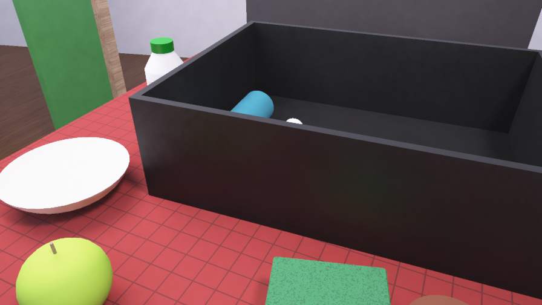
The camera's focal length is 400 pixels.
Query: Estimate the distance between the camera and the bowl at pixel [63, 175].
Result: 0.475 m
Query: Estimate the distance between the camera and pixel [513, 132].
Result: 0.533 m
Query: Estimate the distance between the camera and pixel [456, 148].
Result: 0.527 m
